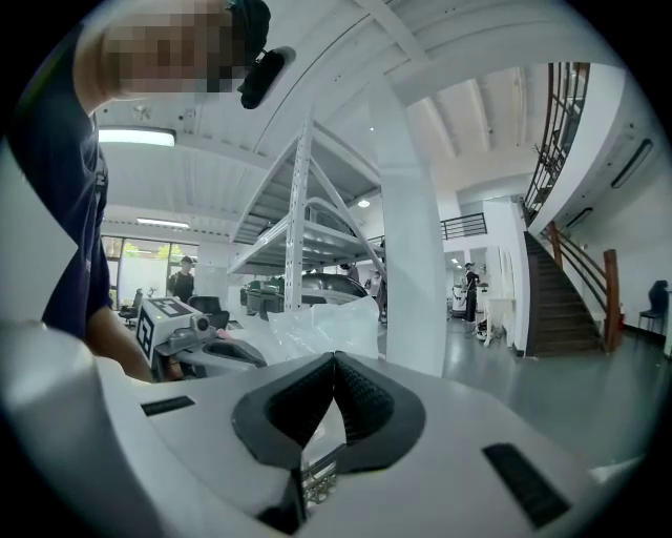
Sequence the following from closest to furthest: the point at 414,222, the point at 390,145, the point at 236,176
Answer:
1. the point at 414,222
2. the point at 390,145
3. the point at 236,176

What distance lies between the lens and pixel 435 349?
532 millimetres

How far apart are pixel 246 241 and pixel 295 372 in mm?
2134

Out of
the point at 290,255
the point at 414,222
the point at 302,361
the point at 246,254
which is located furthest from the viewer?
the point at 246,254

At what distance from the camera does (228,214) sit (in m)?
2.87

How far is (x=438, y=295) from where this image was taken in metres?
0.56

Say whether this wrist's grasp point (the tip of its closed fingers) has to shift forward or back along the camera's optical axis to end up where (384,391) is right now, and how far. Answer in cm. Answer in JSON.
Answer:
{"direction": "back", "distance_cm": 4.5}

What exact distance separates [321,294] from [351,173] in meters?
0.69

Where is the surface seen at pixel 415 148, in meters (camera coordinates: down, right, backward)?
(-0.609, 0.390, -0.625)

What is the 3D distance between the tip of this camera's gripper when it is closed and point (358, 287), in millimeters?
624

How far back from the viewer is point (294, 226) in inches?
17.49

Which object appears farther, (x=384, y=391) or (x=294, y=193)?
(x=294, y=193)

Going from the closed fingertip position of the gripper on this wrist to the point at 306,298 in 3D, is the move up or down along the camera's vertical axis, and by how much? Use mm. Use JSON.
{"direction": "down", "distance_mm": 58}

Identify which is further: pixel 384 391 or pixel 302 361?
pixel 302 361

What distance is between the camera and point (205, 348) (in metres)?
0.15

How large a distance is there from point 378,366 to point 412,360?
656 millimetres

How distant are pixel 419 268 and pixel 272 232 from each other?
59.6 cm

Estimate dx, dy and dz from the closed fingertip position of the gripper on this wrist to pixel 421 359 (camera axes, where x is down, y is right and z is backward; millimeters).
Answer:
(307, 351, -442)

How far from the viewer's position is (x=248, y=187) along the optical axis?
7.238ft

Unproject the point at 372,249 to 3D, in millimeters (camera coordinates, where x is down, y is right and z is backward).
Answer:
(-97, 161, -703)

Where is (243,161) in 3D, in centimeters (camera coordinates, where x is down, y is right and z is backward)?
(-130.5, -111.2, -149.9)

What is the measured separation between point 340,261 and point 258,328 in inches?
26.78

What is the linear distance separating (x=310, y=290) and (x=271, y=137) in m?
1.87

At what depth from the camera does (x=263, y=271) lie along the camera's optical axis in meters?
1.44

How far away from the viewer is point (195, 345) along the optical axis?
0.15 metres

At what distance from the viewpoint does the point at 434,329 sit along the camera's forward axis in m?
0.54

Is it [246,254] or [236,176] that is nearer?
[246,254]
